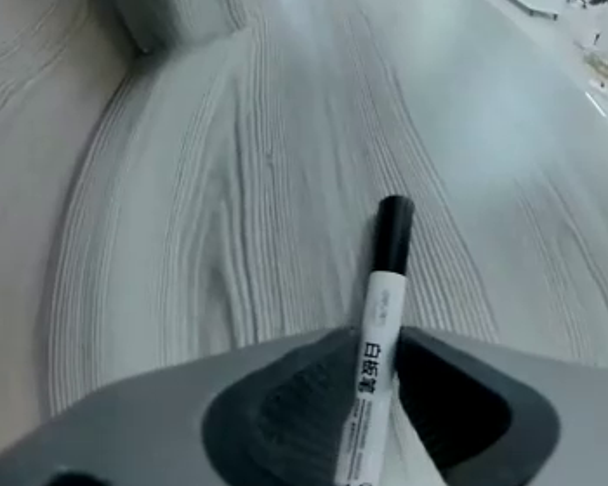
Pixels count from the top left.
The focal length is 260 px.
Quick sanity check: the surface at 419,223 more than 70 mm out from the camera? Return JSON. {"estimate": true}
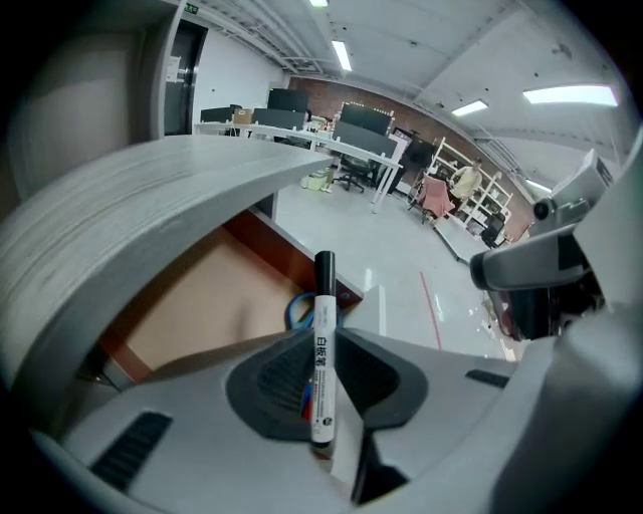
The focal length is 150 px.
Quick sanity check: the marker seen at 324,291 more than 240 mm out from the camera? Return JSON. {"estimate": false}
